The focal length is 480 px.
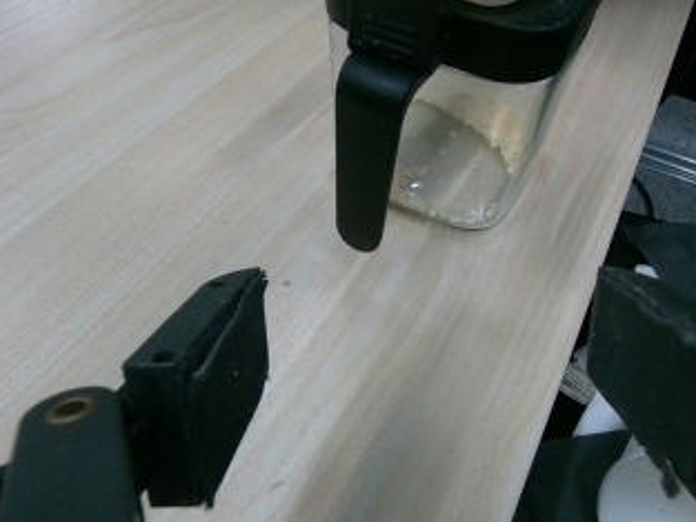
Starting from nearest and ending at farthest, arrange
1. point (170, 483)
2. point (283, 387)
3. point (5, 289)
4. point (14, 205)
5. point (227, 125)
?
point (170, 483) < point (283, 387) < point (5, 289) < point (14, 205) < point (227, 125)

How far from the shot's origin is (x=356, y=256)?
0.585ft

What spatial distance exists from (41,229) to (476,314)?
162 mm

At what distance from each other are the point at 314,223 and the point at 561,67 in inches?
3.98

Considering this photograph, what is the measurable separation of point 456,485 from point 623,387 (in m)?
0.06

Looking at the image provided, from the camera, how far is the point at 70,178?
203 millimetres

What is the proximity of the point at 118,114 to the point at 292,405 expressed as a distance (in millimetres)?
160

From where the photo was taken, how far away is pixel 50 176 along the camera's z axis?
0.20m

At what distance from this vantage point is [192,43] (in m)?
0.26

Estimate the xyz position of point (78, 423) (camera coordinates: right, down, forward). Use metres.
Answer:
(-0.034, 0.021, 0.064)

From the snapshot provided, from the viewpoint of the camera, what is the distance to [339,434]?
14.2cm

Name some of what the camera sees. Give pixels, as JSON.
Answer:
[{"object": "glass jar", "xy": [459, 129]}]

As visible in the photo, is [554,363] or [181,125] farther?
[181,125]

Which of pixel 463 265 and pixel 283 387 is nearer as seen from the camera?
pixel 283 387

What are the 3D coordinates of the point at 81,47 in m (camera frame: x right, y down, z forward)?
(-0.135, -0.109, 0.258)

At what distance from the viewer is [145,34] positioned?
0.27m

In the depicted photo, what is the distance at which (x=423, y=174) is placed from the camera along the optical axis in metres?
0.17

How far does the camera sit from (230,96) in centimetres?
23.3
